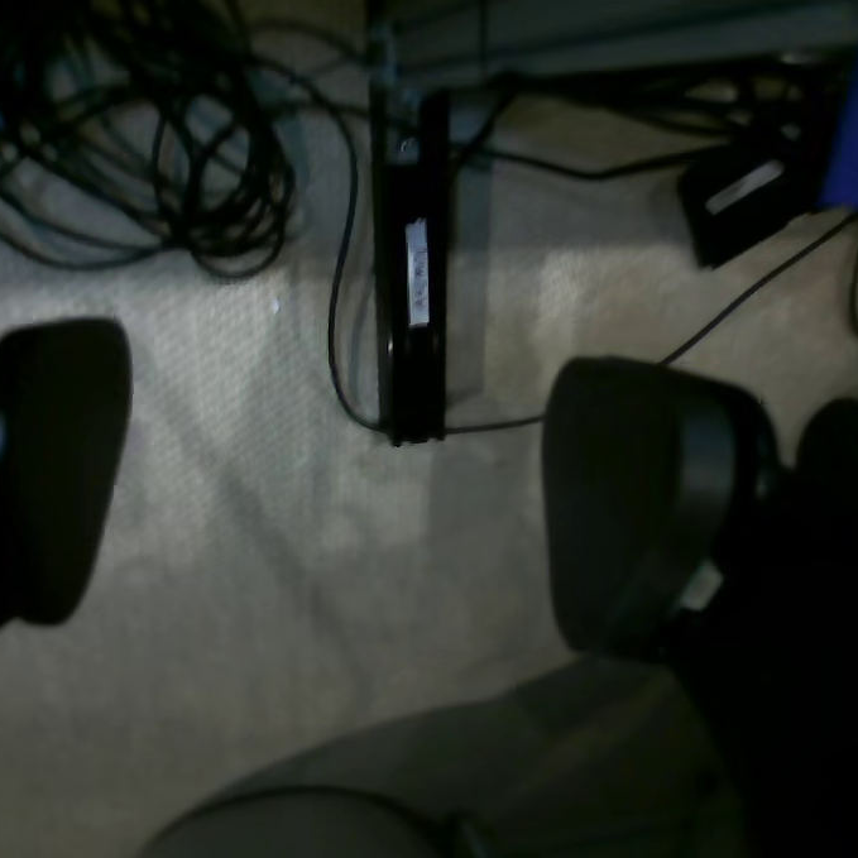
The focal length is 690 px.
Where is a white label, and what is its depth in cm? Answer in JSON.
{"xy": [768, 172], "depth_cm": 80.9}
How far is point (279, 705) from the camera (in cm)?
107.5
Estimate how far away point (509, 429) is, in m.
0.922
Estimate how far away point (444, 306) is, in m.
0.754
